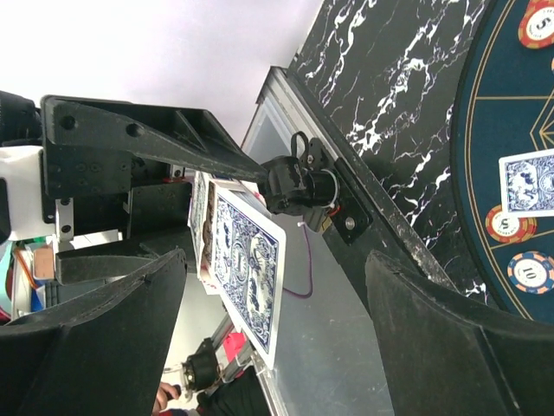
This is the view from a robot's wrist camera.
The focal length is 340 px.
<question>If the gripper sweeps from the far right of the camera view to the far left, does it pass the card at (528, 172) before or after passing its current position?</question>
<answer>Before.</answer>
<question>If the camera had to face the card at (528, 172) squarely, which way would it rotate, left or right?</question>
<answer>Right.</answer>
